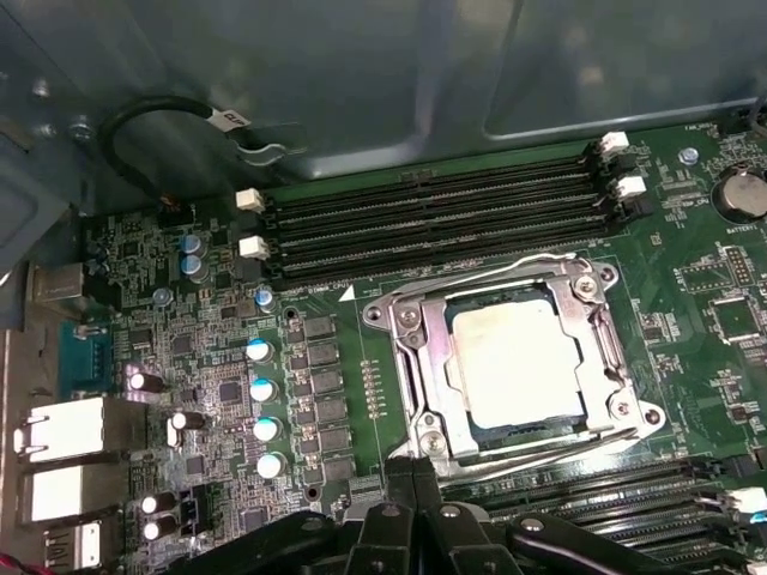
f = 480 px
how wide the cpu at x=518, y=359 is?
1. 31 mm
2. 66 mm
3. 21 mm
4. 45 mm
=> 4.
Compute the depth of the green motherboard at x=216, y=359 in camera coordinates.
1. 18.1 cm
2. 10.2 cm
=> 1.
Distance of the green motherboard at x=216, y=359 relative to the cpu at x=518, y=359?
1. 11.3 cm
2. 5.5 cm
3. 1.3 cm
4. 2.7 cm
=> 1.
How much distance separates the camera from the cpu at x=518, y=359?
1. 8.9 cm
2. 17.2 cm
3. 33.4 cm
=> 2.
